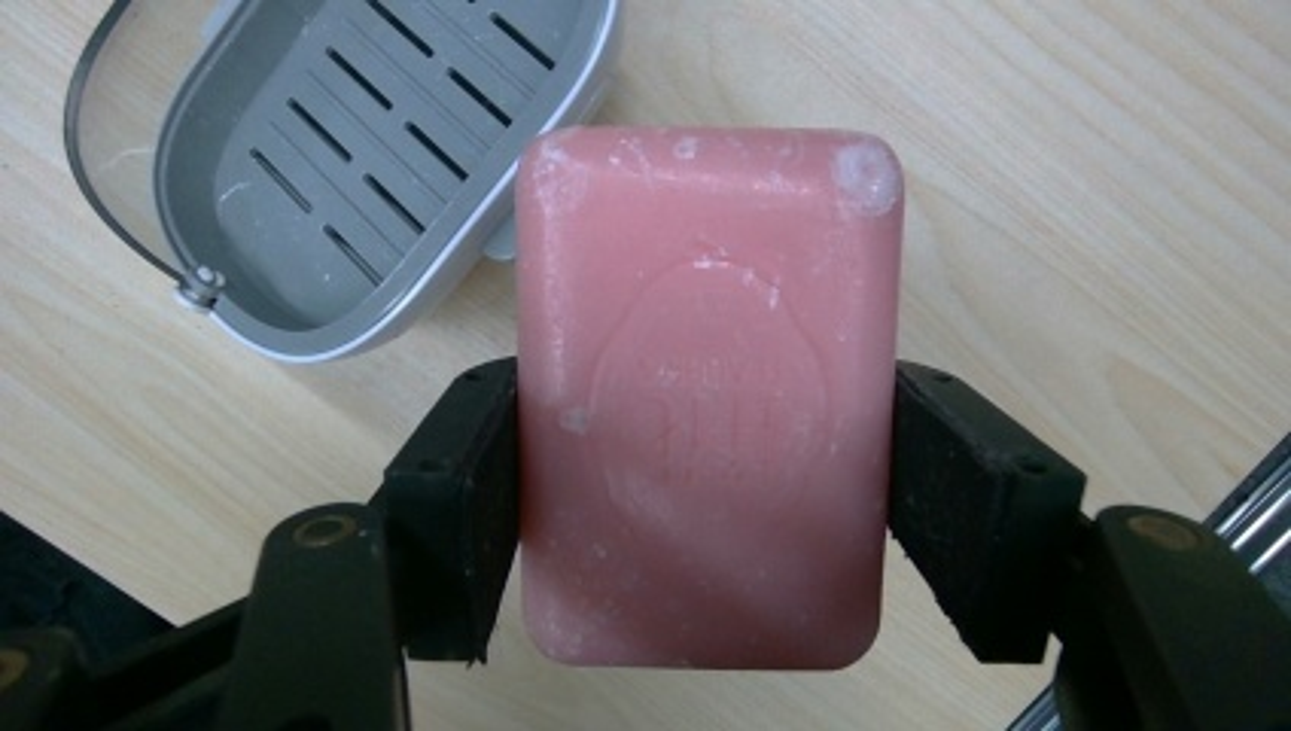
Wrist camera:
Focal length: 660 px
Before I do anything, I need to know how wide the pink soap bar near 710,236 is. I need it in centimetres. Probably around 4.8 centimetres.
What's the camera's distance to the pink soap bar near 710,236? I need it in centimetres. 8.1 centimetres or so.
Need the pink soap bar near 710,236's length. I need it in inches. Looks like 2.7 inches.
